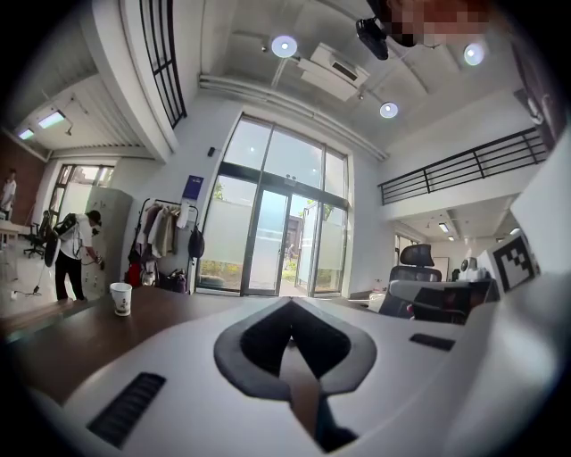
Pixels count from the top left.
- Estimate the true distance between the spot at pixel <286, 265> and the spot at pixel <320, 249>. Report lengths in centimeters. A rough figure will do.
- roughly 91 cm
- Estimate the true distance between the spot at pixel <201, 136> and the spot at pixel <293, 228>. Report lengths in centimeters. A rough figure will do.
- roughly 297 cm
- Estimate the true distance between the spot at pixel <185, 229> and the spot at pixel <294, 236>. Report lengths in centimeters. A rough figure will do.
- roughly 233 cm
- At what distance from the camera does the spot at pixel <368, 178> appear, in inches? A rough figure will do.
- About 147 in.
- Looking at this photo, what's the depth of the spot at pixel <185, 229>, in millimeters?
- Its depth is about 1980 mm.
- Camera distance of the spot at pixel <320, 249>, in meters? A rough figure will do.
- It's 3.22 m away.
